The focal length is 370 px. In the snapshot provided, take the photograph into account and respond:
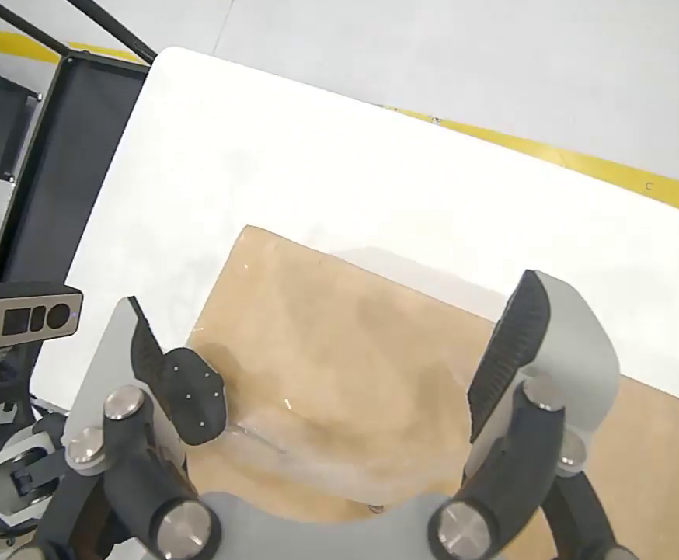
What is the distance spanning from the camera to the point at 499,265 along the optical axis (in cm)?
36.4

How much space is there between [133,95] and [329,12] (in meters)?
0.63

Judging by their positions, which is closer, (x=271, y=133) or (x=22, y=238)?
(x=271, y=133)

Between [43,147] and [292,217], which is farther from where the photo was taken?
[43,147]

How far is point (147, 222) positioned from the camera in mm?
488

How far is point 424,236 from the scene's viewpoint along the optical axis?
1.269 ft

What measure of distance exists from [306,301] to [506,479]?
18.2 centimetres

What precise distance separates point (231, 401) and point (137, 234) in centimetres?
34.3

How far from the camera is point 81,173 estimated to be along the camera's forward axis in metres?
0.79

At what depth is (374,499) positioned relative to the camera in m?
0.22

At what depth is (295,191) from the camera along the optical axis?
1.418 feet

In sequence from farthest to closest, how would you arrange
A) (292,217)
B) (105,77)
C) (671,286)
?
1. (105,77)
2. (292,217)
3. (671,286)

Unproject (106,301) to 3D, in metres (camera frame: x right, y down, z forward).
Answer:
(-0.310, 0.031, 0.500)

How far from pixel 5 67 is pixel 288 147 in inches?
69.16

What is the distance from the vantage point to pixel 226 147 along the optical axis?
0.46 meters

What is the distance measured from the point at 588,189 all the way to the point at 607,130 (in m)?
0.72

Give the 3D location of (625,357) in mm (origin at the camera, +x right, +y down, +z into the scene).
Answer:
(253, 71, 328)

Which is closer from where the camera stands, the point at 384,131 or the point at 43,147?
the point at 384,131

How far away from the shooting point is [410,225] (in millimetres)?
391

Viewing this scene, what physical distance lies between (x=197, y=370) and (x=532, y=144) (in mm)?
964

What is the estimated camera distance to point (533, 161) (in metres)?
0.36

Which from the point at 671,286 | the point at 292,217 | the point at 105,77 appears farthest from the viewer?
the point at 105,77

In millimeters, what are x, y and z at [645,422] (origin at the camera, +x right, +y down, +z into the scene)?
(155, 73, 187)
